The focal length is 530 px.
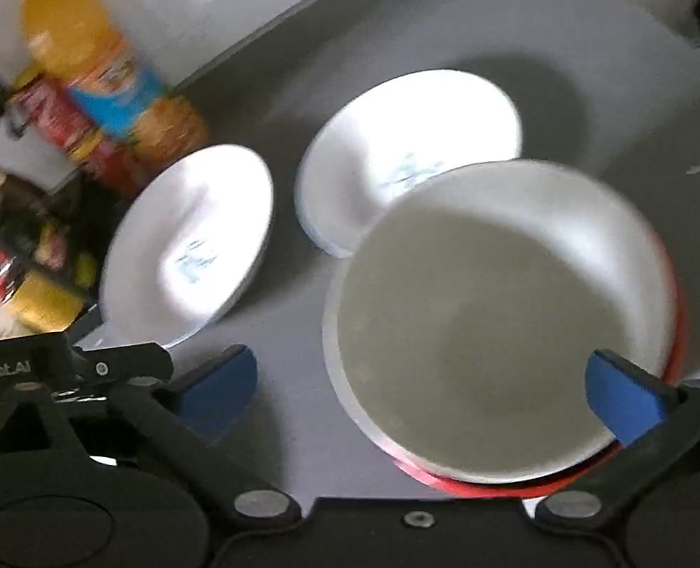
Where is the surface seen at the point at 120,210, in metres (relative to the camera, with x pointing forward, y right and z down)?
(0.584, -0.276, -0.080)

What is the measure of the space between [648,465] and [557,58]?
42.0cm

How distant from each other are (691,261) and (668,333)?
0.117 m

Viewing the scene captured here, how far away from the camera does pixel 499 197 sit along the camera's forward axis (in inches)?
10.05

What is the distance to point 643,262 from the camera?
21.4 centimetres

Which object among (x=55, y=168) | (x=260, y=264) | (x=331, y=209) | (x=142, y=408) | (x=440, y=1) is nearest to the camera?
(x=142, y=408)

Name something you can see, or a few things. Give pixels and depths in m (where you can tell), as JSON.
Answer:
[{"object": "red bottle", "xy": [62, 125], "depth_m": 0.477}, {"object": "orange drink bottle", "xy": [76, 47], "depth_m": 0.399}, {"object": "bowl", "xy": [497, 324]}]

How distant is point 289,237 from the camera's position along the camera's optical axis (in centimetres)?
44.2

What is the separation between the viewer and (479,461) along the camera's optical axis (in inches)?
8.58

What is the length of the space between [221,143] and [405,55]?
218 millimetres

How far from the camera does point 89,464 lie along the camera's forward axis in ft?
0.212

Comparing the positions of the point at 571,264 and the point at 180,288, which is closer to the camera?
the point at 571,264

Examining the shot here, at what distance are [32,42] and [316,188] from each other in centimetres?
30.7

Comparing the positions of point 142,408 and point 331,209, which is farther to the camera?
point 331,209

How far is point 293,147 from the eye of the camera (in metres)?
0.492

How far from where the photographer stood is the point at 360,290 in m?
0.255

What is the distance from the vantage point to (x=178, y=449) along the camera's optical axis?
0.239ft

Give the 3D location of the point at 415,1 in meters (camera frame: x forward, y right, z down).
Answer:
(0.510, 0.065, -0.306)
